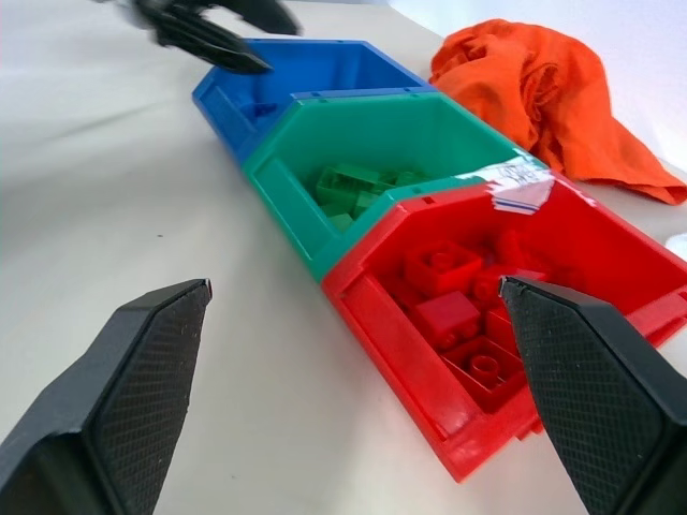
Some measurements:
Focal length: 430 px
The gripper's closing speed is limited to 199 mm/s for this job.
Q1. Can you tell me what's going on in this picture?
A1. A gripper's two dark fingers are near a row of blue, green and red plastic bins on a pale surface, with toy bricks in the green and red bins and an orange cloth behind them.

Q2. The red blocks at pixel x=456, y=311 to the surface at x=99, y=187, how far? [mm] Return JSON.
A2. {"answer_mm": 274}

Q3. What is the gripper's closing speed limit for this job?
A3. 199 mm/s

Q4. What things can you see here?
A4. Three plastic bins, green and red toy bricks, an orange cloth, dark gripper fingers and a blurry black device at the top.

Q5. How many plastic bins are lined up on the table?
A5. There are three bins.

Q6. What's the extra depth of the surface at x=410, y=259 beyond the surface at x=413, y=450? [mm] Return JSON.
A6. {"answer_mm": 33}

